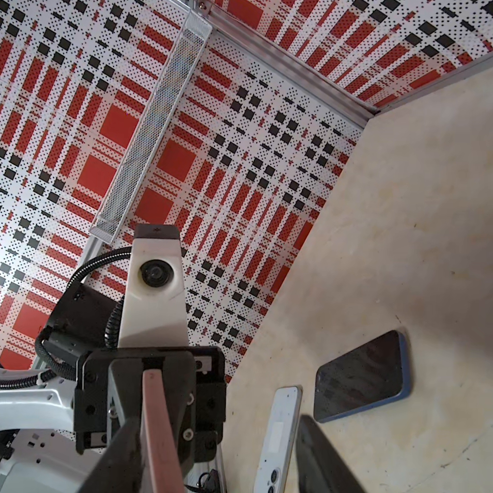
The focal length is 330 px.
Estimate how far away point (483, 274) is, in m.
0.30
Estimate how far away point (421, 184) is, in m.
0.44
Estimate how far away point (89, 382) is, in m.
0.20
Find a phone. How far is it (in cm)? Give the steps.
Location: (364, 379)
Edge pixels: (351, 350), (369, 409)
Size in pixels = √((369 − 351)² + (409 − 350)²) = 62 px
Physical size ≈ 7.0 cm
Depth = focal length × physical size ÷ size in pixels = 330 × 7.0 ÷ 62 = 37.3 cm
